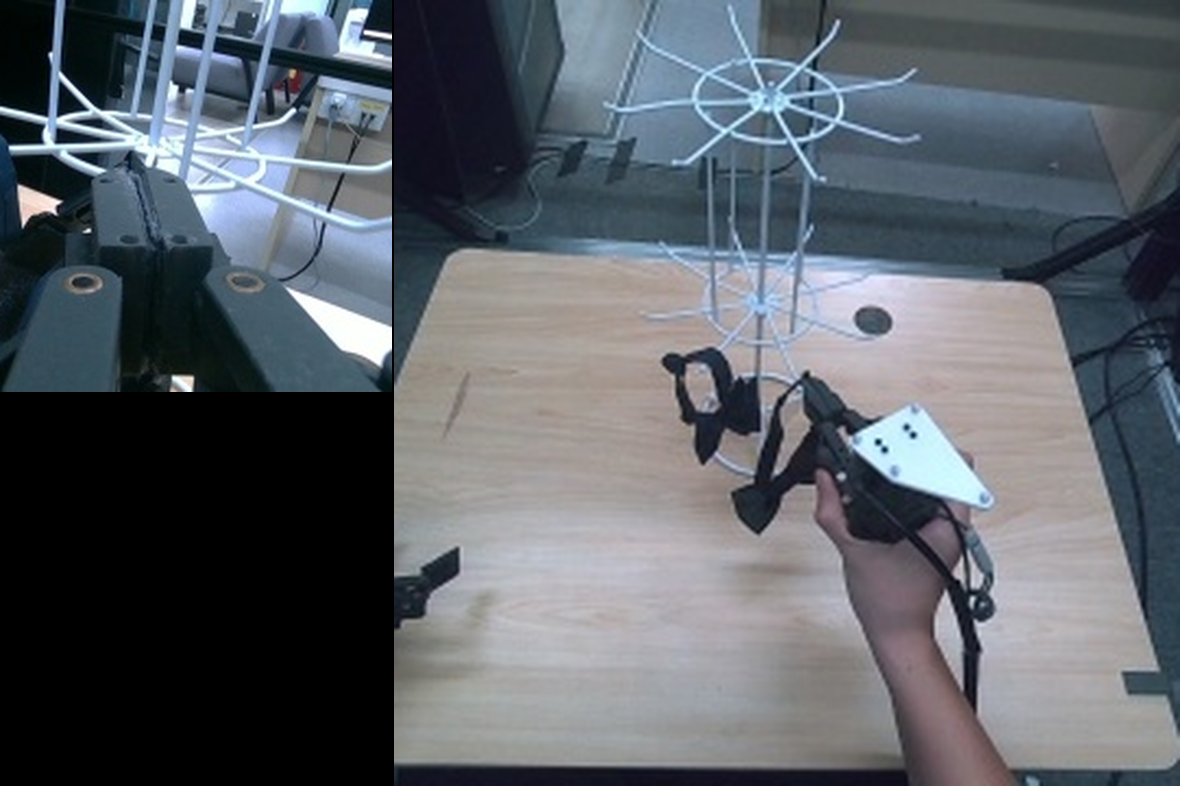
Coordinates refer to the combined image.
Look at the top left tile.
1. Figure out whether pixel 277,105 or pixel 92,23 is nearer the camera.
pixel 92,23
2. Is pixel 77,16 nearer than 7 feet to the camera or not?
yes
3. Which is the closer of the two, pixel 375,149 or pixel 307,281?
pixel 375,149
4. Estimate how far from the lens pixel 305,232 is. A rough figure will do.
6 feet
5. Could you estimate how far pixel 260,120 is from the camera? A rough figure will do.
11 feet
